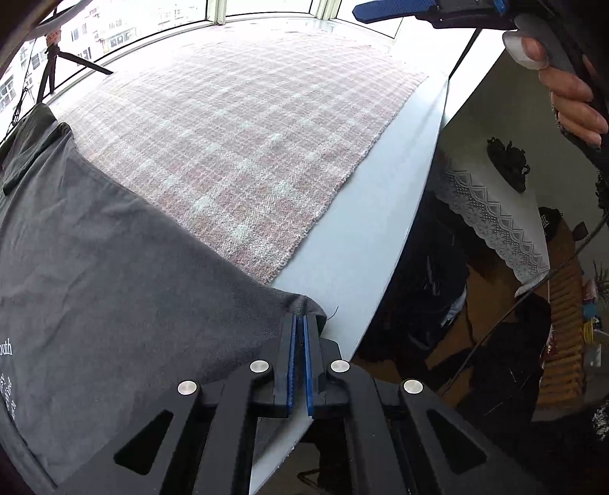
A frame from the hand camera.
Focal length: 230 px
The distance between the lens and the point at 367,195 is 0.18 m.
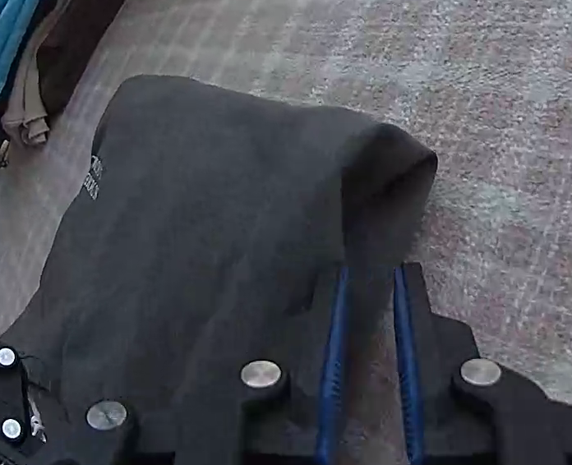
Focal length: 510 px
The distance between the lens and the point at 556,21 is 0.13 m.
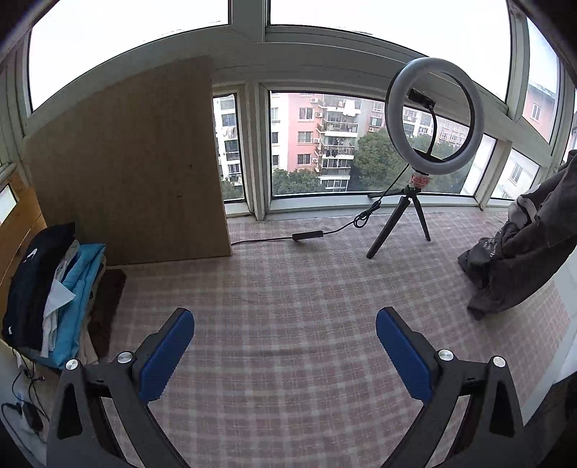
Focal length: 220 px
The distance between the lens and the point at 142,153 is 0.32 m.
